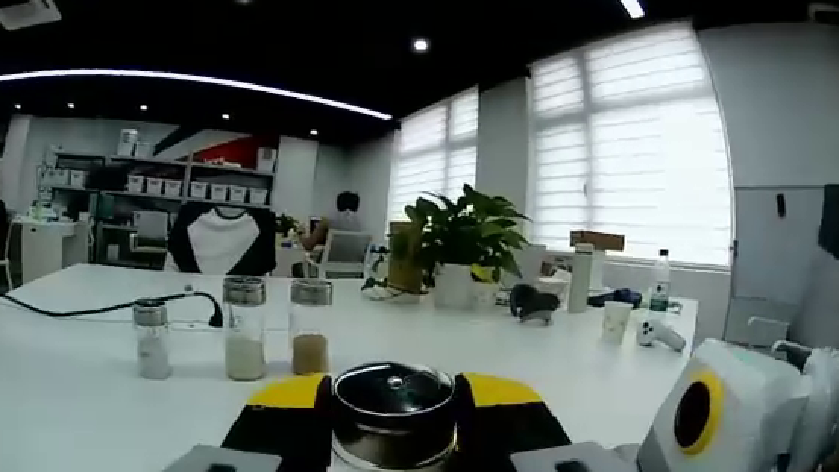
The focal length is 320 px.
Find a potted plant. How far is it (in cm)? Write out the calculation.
Location: (469, 234)
Opposite edges: (417, 260), (518, 232)
Span in the image = √((518 - 417)² + (260 - 232)²) = 105 px
True span ≈ 30.4 cm
Distance from the camera = focal length × true span / span in the image = 320 × 30.4 / 105 = 92.6 cm
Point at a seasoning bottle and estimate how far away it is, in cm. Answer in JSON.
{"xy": [311, 295], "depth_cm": 37.6}
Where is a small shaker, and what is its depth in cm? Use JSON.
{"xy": [149, 310], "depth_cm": 26.6}
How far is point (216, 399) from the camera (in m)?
0.266
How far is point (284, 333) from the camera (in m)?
0.531
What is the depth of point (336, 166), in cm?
547.1
